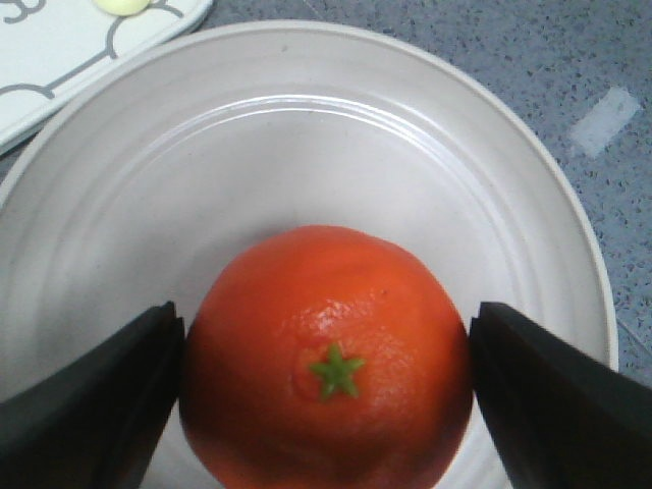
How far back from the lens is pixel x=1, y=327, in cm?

13.9 cm.

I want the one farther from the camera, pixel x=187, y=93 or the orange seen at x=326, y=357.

Pixel x=187, y=93.

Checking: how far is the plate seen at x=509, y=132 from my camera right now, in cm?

18.1 cm.

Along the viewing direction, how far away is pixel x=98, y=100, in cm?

15.3 cm.

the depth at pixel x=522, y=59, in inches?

8.8 in.

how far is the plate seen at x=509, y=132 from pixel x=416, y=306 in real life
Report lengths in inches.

4.1 in.

